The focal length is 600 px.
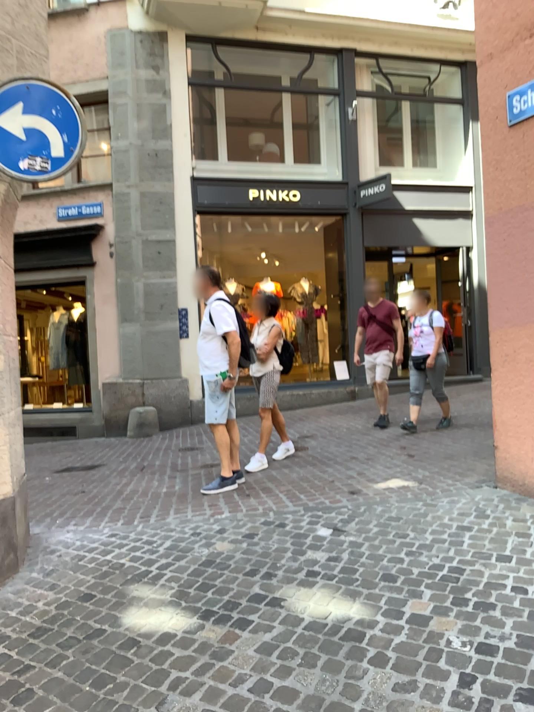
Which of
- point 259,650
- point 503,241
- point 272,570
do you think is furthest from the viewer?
point 503,241

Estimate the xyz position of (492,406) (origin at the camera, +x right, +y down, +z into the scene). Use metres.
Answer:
(1.52, 0.35, 4.06)

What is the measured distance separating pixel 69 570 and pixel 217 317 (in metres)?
2.17

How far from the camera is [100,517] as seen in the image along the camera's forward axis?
13.6ft

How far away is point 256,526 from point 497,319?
6.74ft

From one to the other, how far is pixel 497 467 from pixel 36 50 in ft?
13.3

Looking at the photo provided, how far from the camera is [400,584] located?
279cm

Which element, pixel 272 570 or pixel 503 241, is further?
pixel 503 241

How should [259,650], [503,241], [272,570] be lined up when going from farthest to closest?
[503,241] → [272,570] → [259,650]

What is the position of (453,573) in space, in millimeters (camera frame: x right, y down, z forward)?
(883, 1043, 2846)

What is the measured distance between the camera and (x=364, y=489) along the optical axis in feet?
13.9

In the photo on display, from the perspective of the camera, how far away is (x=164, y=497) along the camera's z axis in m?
4.47

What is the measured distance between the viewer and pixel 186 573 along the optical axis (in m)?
3.12

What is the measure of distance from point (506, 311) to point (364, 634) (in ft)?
7.64

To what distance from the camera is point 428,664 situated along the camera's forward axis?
7.22ft

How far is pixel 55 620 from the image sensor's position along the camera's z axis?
9.10 ft

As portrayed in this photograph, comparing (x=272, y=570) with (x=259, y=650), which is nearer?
(x=259, y=650)

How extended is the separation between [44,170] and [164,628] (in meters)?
2.42

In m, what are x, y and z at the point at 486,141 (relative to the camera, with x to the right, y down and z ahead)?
(1.42, -1.38, 3.88)

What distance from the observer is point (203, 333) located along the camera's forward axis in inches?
188

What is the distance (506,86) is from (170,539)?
3518 millimetres

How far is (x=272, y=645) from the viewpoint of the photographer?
95.4 inches
